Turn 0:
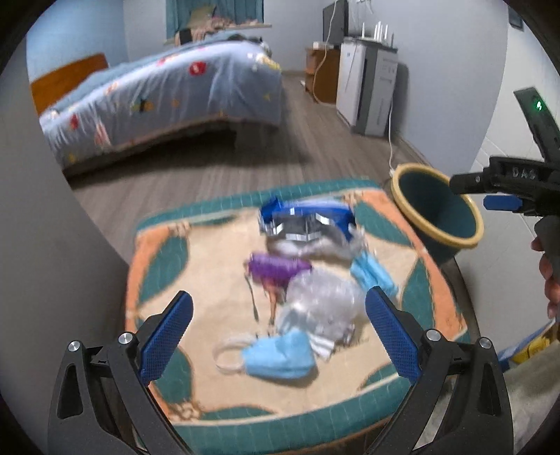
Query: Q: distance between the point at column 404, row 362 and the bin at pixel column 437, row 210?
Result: About 23.4 inches
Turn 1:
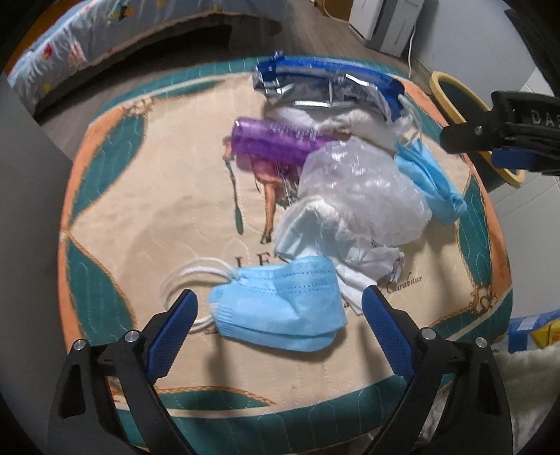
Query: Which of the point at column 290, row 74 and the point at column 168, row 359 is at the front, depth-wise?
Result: The point at column 168, row 359
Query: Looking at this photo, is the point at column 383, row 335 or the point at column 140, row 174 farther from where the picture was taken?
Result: The point at column 140, row 174
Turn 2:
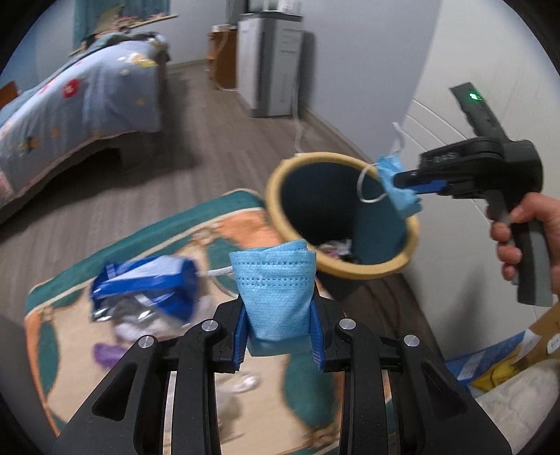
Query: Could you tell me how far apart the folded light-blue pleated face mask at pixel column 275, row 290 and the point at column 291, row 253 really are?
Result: About 0.7 inches
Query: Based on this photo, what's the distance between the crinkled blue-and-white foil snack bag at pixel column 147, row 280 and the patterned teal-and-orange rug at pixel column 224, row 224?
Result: About 5.3 inches
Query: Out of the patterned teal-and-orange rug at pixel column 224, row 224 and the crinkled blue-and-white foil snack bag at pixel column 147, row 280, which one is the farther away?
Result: The patterned teal-and-orange rug
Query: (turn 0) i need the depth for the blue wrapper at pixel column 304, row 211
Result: About 12.4 inches
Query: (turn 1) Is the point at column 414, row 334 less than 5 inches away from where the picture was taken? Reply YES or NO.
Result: YES
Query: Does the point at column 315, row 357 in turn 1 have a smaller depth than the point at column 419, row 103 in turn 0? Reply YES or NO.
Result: YES
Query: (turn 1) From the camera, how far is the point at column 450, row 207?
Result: About 5.0 inches
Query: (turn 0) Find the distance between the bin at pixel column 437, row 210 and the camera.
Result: About 19.4 inches
